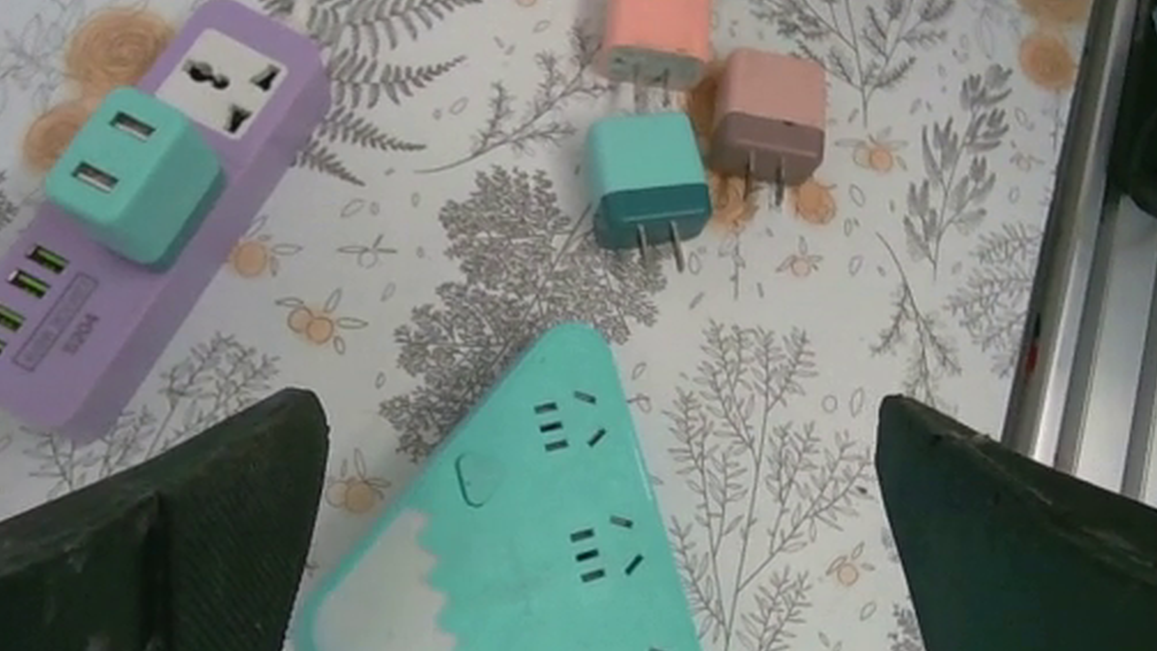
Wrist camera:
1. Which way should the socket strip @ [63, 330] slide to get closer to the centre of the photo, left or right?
Right
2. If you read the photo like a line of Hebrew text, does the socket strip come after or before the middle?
After
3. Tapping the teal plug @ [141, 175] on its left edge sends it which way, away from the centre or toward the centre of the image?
Toward the centre
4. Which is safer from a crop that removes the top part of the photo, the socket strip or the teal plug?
The socket strip
